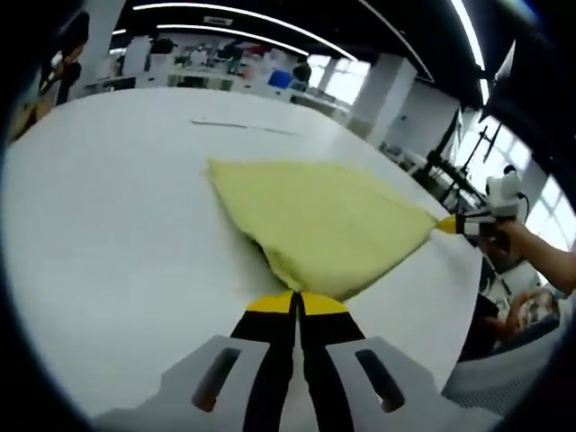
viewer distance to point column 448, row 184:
1421 millimetres
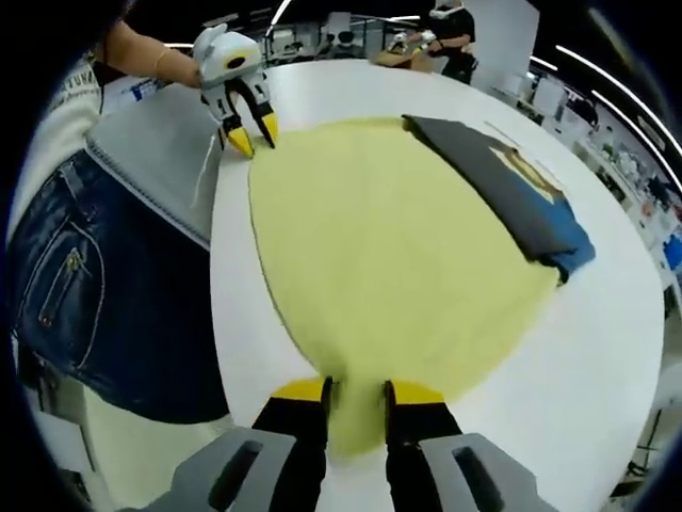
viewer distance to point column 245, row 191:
200 millimetres
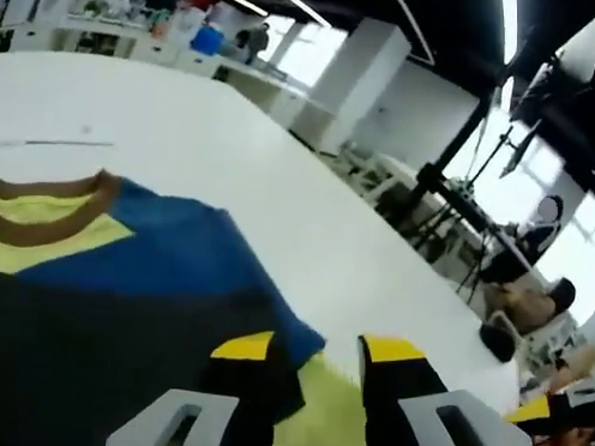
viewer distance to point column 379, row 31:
3156 millimetres
